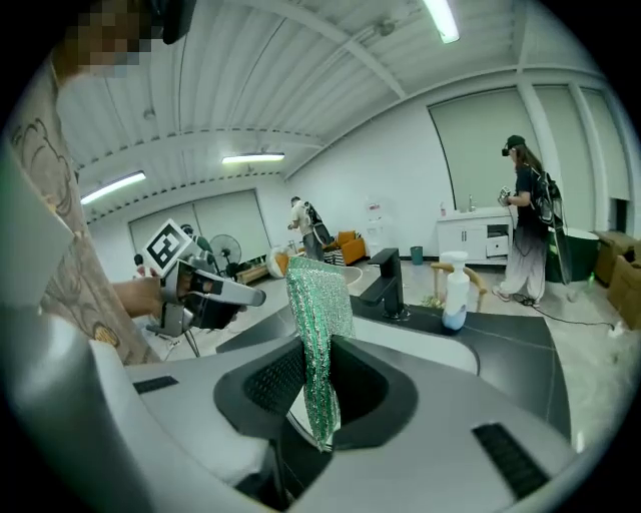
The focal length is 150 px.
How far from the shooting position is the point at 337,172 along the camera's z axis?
10.202 feet

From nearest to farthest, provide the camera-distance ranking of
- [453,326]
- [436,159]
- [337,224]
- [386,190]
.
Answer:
1. [453,326]
2. [436,159]
3. [386,190]
4. [337,224]

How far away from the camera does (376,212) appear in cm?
261.1

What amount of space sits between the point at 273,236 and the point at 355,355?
4.482 metres

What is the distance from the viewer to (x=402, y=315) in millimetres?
364

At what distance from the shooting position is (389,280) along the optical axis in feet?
1.098

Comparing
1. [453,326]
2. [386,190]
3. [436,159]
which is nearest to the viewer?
[453,326]

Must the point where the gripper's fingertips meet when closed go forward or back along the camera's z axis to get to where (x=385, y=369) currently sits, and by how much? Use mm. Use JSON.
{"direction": "back", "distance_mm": 49}

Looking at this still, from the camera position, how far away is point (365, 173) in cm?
269.4

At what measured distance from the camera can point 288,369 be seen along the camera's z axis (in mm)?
78

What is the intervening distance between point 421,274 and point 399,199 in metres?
1.364

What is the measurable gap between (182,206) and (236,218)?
1.403 m

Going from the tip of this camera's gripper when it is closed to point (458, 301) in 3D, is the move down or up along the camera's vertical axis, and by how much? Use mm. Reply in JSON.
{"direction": "down", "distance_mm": 28}

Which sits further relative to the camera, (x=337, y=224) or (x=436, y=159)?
(x=337, y=224)

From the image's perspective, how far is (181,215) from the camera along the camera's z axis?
109.23 inches

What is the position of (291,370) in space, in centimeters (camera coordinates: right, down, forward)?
(-1.7, 6.8, 8.1)

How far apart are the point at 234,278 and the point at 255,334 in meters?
3.313

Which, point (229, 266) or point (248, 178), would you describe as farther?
point (248, 178)

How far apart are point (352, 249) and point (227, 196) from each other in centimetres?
344.2

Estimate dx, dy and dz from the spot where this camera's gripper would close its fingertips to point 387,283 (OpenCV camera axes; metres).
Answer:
(0.162, -0.002, 0.221)

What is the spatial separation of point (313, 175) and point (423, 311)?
13.135 feet

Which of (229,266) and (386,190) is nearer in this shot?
(386,190)

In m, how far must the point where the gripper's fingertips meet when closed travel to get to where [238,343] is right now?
0.466

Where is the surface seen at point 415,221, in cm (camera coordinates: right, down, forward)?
(169.1, -69.4, 237.4)

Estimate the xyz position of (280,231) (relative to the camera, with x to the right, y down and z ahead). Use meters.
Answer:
(-1.165, -0.870, 4.391)

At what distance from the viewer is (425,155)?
1.851 metres

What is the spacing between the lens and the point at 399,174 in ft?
7.449
